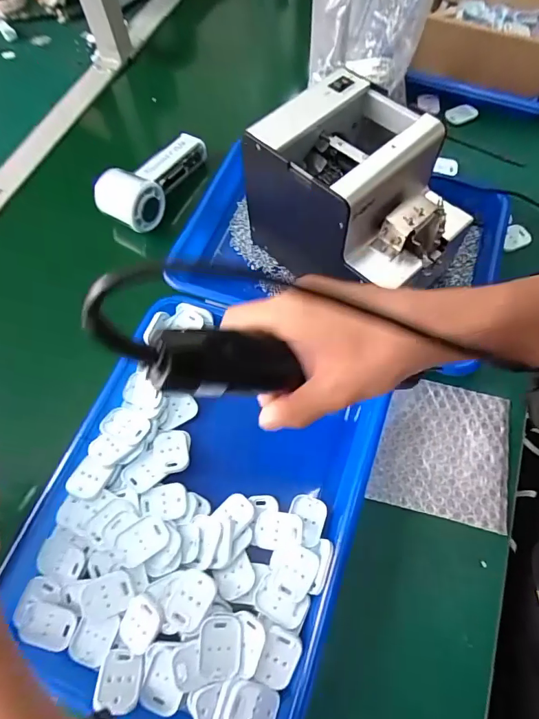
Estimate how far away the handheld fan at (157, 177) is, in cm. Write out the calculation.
Edges: (186, 133), (121, 222)
True size ~ 13.4 cm
Size in pixels = sqrt((186 - 121)**2 + (222 - 133)**2) = 110 px
Focal length ~ 430 px
Distance = focal length * true size / size in pixels = 430 * 13.4 / 110 = 52.4 cm
